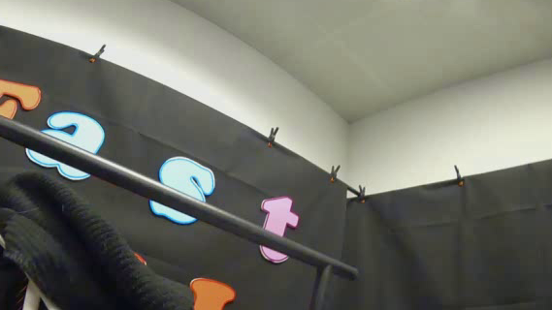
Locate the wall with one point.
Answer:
[490, 290]

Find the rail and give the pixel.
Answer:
(131, 187)

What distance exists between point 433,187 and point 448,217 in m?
0.177

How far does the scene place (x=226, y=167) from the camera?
3.515 feet

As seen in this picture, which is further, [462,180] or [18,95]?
[462,180]

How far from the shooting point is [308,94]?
118.82 inches

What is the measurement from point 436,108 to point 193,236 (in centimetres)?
251.2

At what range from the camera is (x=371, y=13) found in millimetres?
2213

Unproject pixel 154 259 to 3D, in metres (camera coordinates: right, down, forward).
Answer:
(-0.337, 0.327, 0.769)

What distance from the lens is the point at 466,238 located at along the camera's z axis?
95.4cm

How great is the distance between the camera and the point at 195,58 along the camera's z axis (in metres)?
2.267

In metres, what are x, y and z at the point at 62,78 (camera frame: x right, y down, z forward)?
(-0.705, -0.348, 0.866)

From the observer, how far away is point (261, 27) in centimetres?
258.5

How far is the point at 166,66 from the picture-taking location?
2.073 meters

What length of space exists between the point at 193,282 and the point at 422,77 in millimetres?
2720

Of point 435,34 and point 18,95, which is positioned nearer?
point 18,95

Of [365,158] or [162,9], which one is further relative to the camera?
[365,158]

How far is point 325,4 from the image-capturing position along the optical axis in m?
2.254

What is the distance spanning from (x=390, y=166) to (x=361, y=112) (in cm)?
90.4

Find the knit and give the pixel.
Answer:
(131, 297)
